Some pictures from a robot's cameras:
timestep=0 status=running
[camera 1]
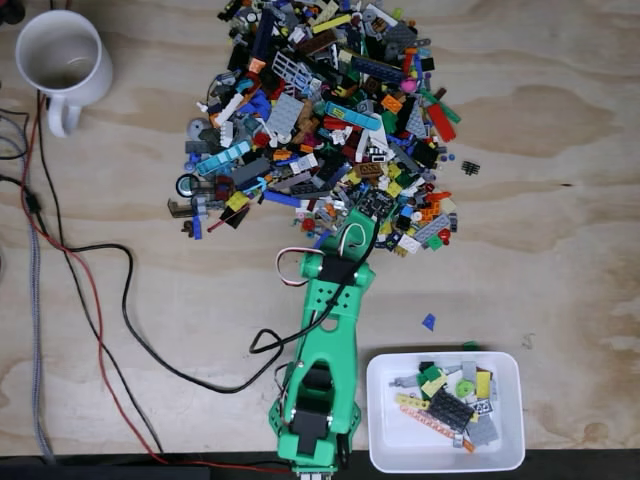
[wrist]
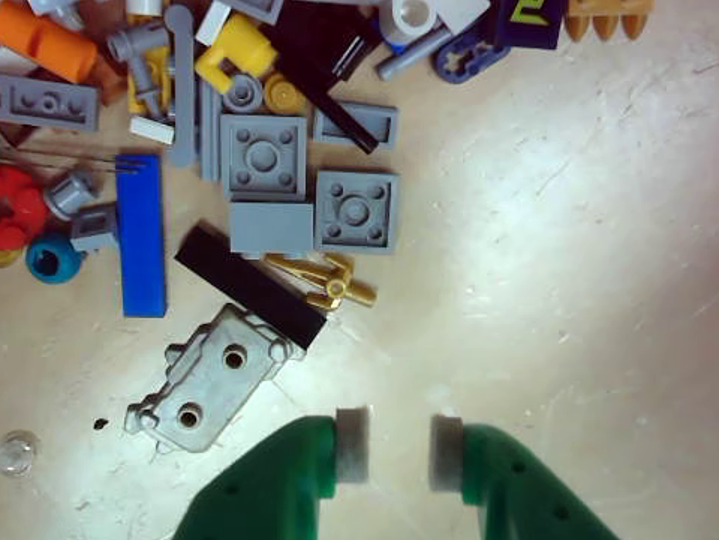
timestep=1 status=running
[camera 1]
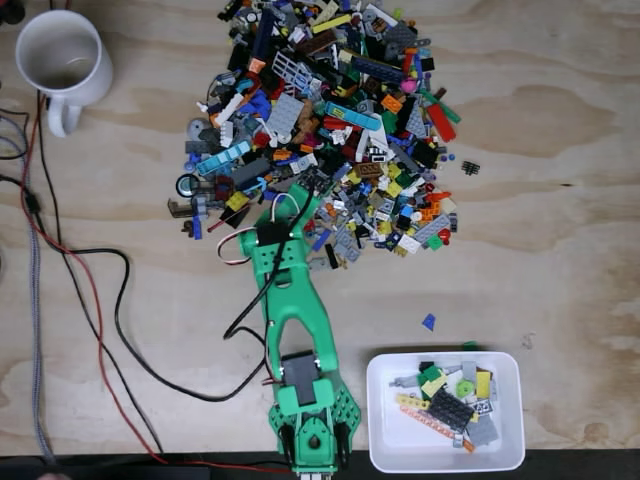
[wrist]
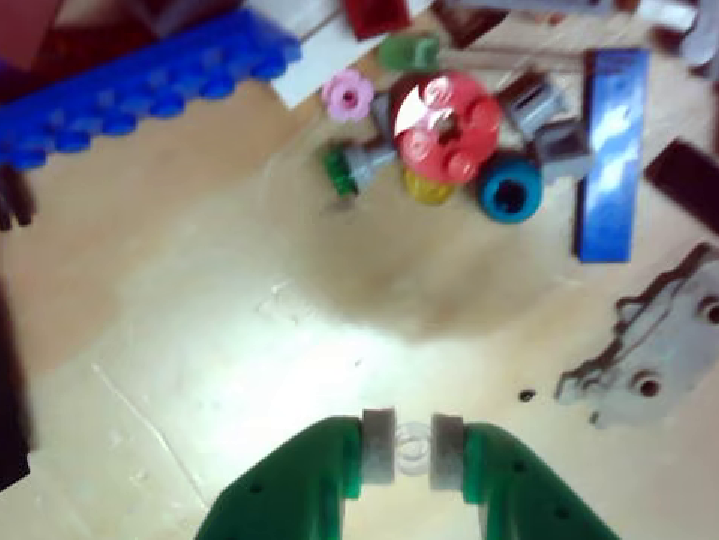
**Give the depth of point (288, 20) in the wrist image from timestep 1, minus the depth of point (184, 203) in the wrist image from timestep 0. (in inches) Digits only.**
-1.2

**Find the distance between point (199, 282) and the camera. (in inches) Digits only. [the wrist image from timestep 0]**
6.5

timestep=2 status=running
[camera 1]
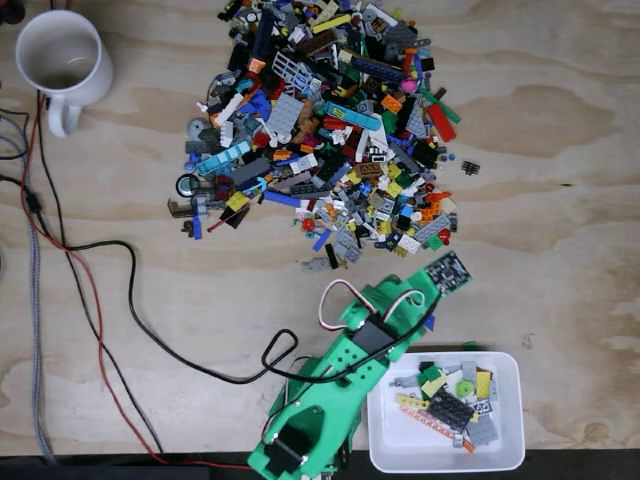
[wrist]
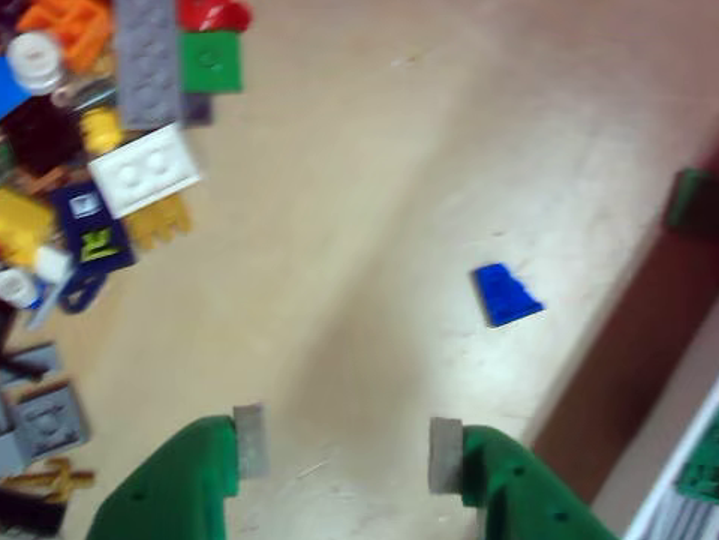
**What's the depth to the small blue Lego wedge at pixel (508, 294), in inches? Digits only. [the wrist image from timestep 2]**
8.6

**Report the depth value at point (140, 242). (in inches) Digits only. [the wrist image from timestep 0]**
6.3

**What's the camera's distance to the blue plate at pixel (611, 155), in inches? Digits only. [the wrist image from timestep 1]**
5.8

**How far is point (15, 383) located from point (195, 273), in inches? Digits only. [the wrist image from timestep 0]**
3.0

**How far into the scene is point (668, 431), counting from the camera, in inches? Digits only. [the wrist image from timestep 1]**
6.6

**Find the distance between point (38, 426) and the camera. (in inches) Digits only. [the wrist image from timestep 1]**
7.0

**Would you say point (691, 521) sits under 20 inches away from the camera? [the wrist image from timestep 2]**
Yes

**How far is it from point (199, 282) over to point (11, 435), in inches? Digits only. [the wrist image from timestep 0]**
3.6

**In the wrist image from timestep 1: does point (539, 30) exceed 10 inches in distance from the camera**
No

